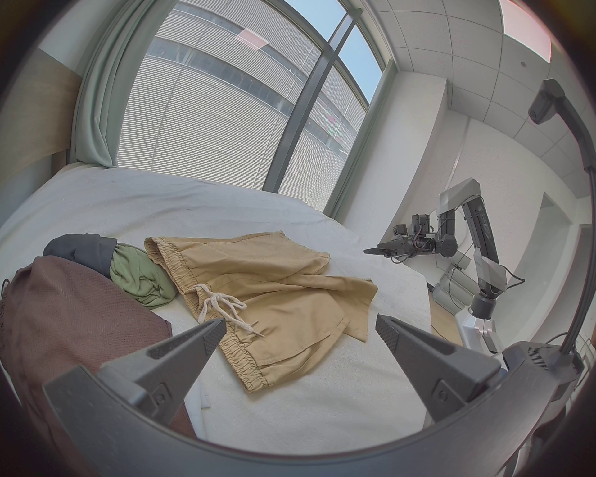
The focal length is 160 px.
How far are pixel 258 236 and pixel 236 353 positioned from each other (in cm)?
39.3

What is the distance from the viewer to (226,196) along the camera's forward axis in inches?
32.61

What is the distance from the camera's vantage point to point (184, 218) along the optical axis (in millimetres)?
436

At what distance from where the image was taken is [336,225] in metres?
1.272

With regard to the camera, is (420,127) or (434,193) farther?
(434,193)

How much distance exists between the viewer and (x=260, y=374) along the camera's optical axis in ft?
0.556

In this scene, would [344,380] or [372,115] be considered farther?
[372,115]

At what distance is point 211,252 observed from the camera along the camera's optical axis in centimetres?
25.8

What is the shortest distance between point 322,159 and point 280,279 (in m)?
1.823

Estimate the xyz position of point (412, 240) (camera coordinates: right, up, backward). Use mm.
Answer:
(315, -5, -385)

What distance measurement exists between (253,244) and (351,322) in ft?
1.113

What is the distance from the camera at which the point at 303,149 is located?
5.056 ft

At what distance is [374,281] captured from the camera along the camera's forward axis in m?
0.588

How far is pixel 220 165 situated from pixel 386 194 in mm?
1926

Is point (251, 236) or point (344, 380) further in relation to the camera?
point (251, 236)

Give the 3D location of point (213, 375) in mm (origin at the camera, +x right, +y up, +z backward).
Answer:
(-106, -172, -149)

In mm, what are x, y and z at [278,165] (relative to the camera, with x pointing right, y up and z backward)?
(-181, 704, -1451)

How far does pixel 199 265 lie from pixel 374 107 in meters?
2.644

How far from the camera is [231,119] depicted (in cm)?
99.6

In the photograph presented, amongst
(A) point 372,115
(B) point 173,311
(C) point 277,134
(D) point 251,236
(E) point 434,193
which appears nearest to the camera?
(B) point 173,311

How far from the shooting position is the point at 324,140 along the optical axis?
65.52 inches

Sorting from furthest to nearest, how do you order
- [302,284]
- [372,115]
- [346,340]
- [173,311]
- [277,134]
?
[372,115]
[277,134]
[302,284]
[346,340]
[173,311]

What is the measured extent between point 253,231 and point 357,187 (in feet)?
6.385
